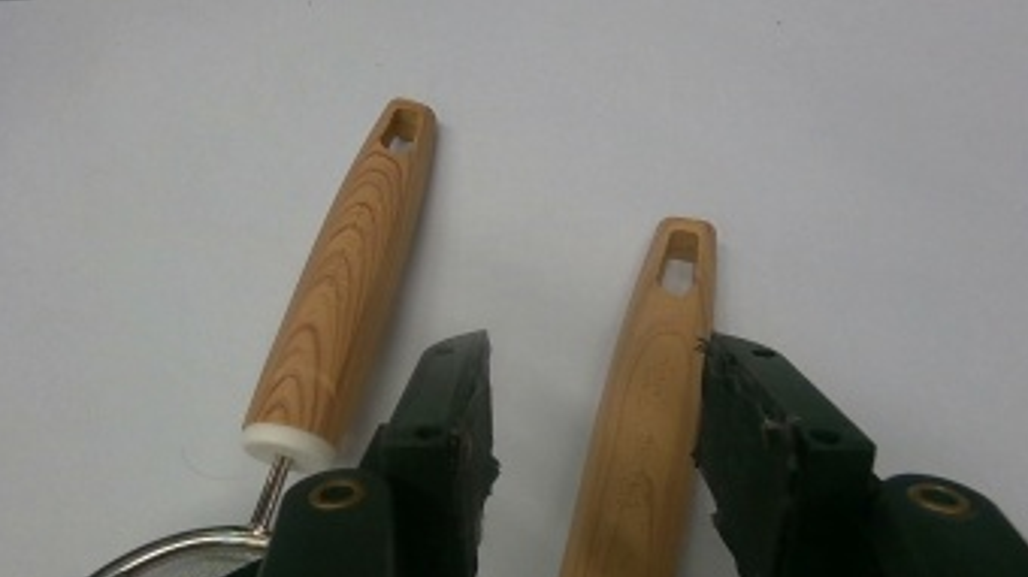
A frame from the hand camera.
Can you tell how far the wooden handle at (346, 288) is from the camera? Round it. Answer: approximately 0.16 m
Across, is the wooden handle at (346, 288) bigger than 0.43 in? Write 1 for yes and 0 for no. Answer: 1
